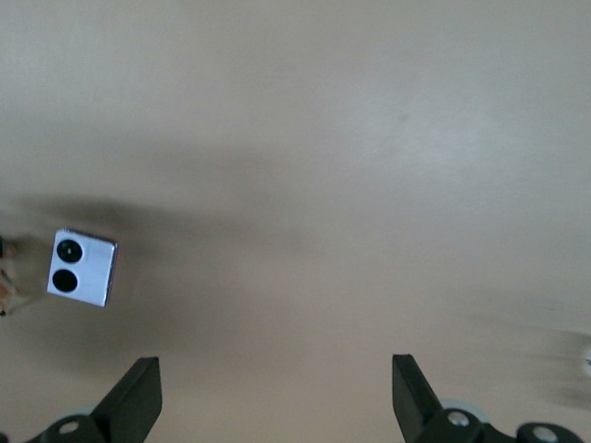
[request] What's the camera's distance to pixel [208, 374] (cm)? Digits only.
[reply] 52.9
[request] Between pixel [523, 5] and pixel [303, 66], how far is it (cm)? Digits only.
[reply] 25.1
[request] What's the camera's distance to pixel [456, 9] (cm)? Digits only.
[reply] 42.7
